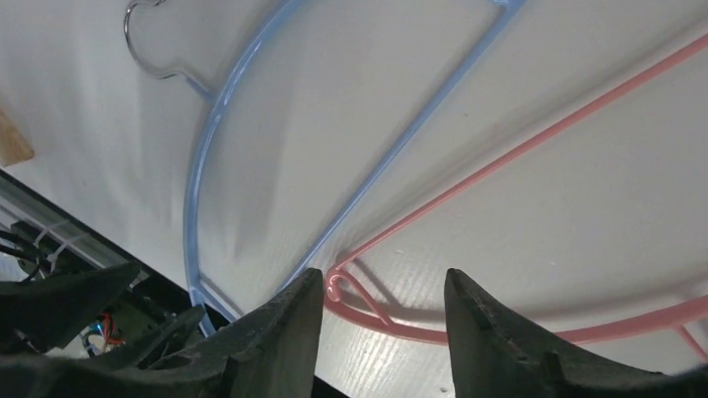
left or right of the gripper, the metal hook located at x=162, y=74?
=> Left
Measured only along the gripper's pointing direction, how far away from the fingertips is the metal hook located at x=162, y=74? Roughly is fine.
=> 7 in
